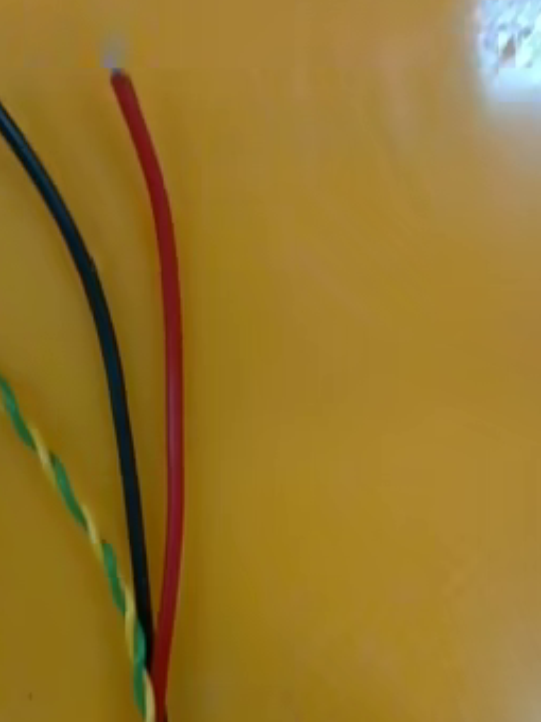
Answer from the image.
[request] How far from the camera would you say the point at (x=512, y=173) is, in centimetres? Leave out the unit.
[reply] 9.7
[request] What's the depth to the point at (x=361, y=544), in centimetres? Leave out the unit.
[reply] 10.0
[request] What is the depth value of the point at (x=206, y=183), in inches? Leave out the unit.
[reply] 3.7
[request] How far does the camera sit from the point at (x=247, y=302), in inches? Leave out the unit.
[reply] 3.8
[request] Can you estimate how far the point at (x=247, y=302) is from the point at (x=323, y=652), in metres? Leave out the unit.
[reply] 0.044
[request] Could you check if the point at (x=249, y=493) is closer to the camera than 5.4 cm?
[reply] no
